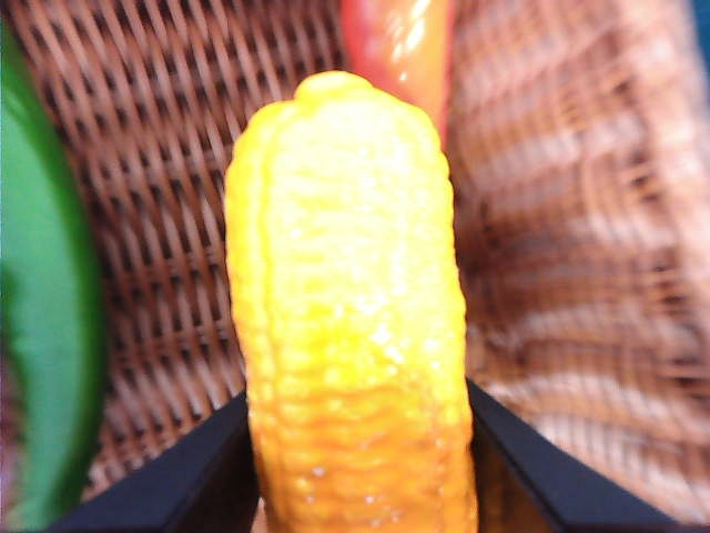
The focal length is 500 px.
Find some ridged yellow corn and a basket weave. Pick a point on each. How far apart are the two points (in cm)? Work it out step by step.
Ridged yellow corn: pixel (350, 312), depth: about 7.9 cm
Basket weave: pixel (156, 167), depth: about 13.4 cm
Offset across the image: about 6.2 cm
Depth offset = 13.4 - 7.9 = 5.5 cm
Straight-line distance = sqrt(offset across the image^2 + depth offset^2) = sqrt(6.2^2 + 5.5^2) = 8.3 cm
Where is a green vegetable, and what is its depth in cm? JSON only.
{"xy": [44, 334], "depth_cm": 11.7}
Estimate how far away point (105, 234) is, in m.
0.134
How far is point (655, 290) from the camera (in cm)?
10.6
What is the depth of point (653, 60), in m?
0.095
